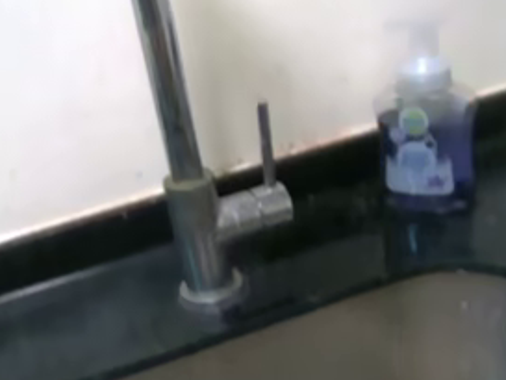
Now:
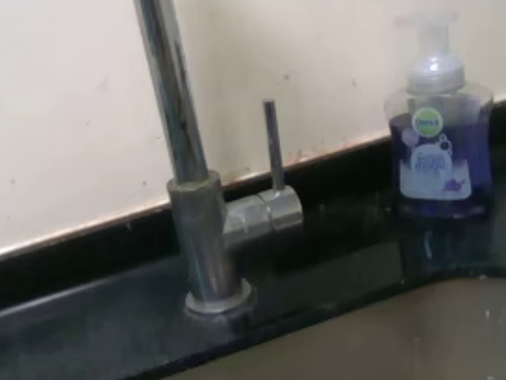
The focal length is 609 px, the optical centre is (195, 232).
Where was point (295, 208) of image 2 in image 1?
[285, 204]
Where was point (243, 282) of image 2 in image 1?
[234, 272]
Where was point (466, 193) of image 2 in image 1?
[448, 189]
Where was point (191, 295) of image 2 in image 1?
[185, 285]
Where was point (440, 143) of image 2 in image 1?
[425, 142]
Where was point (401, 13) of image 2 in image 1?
[392, 10]
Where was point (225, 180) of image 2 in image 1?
[218, 173]
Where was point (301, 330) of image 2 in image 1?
[288, 321]
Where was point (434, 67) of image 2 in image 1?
[422, 69]
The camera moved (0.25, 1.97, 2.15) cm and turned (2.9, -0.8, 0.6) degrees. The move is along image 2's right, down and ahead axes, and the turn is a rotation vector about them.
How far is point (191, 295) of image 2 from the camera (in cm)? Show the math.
In image 1: (185, 285)
Lens distortion: small
Corrected for the turn = (185, 285) rotated by (-2.9, 0.8, -0.6) degrees = (194, 316)
Shift in y = 316 − 295 = 21 px
Pixels from centre = 316 − 232 = 84 px
Depth = (focal length × move down − pixels from centre × move ahead) / shift = (609 × 1.97 − 84 × 2.15) / 21 = (1199.73 − 180.6) / 21 = 1019.13 / 21 = 48.5 cm
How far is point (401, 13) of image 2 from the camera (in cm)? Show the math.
In image 1: (392, 10)
Lens distortion: small
Corrected for the turn = (392, 10) rotated by (-2.9, 0.8, -0.6) degrees = (396, 41)
Shift in y = 41 − 13 = 28 px
Pixels from centre = 41 − 232 = -191 px
Depth = (focal length × move down − pixels from centre × move ahead) / shift = (609 × 1.97 − (-191) × 2.15) / 28 = (1199.73 − (-410.65)) / 28 = 1610.38 / 28 = 57.5 cm
